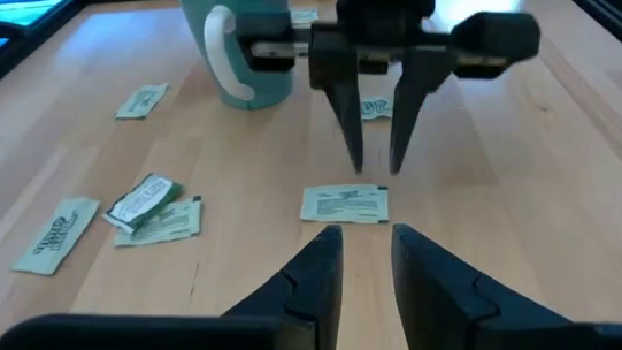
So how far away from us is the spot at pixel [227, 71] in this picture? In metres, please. roughly 0.288 m
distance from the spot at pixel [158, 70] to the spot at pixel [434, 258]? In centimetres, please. roughly 43.5 cm
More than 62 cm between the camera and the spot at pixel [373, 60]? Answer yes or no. no
